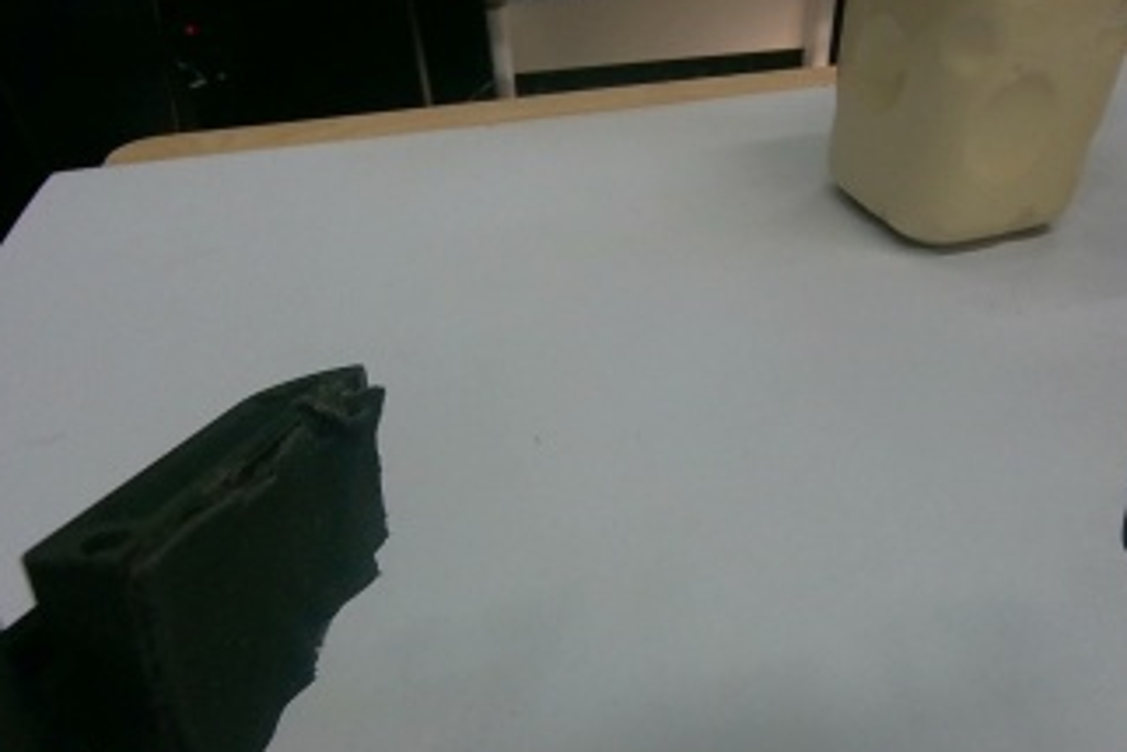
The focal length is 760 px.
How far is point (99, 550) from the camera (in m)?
0.057
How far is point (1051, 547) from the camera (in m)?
0.186
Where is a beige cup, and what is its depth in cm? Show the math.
Location: (981, 96)
Edges: (838, 99), (1107, 99)
Span in pixels = 1107 - 838 = 269 px
True span ≈ 9.8 cm
Distance = focal length * true span / span in pixels = 760 * 9.8 / 269 = 27.7 cm
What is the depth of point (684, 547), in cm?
18.5
